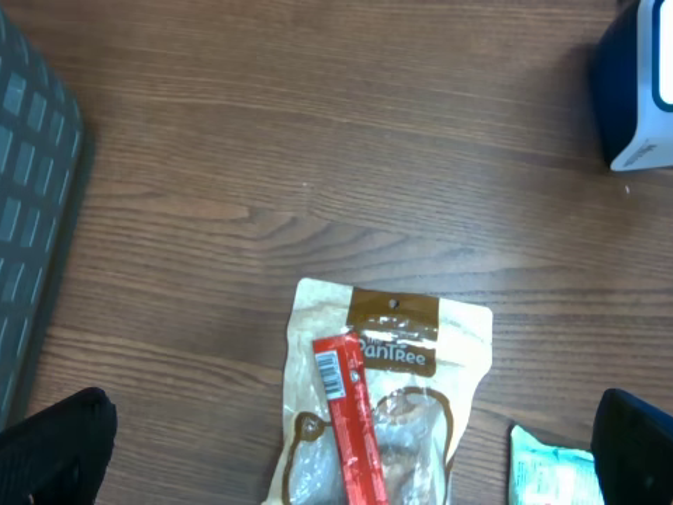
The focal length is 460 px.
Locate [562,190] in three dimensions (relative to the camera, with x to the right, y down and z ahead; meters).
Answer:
(0.191, -0.053, 0.378)

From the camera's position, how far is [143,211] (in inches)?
14.89

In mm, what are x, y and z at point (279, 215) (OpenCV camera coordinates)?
(-46, -31, 377)

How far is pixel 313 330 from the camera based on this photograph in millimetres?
346

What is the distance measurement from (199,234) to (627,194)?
1.179 feet

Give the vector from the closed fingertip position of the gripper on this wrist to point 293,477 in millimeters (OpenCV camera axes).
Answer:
(-32, 126, 227)

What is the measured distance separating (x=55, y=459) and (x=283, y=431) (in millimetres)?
280

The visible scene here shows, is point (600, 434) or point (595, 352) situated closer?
point (600, 434)

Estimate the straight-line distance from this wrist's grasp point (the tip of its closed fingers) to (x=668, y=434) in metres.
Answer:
0.057

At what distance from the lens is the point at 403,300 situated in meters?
0.354

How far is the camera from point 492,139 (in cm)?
38.6

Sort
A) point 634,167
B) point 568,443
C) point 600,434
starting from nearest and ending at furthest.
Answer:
point 600,434, point 568,443, point 634,167

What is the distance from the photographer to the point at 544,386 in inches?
13.80

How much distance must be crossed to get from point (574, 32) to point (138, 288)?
17.26 inches

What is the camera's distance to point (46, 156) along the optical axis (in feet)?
1.001

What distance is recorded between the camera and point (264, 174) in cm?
38.3

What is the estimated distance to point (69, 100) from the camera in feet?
1.081

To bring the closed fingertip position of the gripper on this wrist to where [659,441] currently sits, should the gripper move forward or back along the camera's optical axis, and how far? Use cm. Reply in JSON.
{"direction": "back", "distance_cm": 2.5}

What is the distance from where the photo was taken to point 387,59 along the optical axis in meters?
0.401

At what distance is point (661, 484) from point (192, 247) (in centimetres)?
34.9

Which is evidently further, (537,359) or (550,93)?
(550,93)

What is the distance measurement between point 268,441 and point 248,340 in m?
0.077

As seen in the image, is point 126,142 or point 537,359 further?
point 126,142

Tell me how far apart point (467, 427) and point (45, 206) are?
0.342 meters

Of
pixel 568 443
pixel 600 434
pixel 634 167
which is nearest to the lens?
pixel 600 434

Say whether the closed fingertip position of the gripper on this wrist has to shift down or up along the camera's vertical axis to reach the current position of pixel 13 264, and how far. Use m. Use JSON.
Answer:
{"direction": "up", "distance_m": 0.027}

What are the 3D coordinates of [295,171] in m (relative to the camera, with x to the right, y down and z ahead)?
(-0.034, -0.067, 0.383)
